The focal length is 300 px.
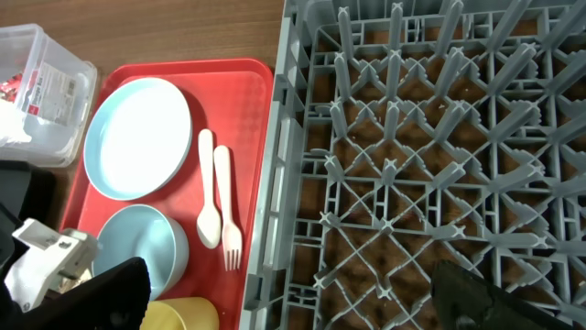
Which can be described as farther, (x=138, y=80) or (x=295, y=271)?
(x=138, y=80)

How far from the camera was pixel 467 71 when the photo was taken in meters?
0.330

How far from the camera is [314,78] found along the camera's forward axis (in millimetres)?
382

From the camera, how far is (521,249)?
28.3 cm

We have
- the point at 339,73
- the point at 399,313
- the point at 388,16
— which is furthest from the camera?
the point at 388,16

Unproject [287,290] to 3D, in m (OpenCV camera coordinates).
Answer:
(-0.003, 0.137, 0.322)

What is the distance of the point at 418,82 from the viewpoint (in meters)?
0.346

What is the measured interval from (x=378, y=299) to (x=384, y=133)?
0.176 meters

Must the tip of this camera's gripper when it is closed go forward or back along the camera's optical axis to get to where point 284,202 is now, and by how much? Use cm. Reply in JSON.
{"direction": "forward", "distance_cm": 21.1}

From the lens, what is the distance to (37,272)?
228mm

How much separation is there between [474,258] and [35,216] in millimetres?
584

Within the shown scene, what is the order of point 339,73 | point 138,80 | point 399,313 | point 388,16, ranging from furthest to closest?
point 138,80 > point 388,16 > point 339,73 > point 399,313

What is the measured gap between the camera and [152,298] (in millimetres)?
330

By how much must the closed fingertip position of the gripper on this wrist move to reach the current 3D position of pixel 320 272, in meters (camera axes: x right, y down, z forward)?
(0.032, 0.080, 0.219)

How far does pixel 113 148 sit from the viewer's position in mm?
451

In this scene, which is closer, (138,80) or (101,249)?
(101,249)

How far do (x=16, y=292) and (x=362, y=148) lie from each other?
0.336m

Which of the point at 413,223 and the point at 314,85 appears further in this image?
the point at 314,85

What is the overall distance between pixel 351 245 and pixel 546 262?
0.177 meters

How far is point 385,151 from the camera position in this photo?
0.338m

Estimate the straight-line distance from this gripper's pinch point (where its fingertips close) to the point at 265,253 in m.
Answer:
0.196

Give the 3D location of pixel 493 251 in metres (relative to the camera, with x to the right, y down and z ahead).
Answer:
(0.199, 0.086, 0.288)

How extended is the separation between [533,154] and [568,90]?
2.98 inches

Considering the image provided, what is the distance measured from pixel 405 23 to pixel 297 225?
0.280 metres

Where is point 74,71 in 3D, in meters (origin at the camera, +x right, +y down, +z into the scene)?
(-0.339, -0.145, 0.462)

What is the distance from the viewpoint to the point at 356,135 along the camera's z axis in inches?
13.87

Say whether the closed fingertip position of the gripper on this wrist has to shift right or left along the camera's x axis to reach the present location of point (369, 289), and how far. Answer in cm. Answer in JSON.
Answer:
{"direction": "right", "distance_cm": 8.3}
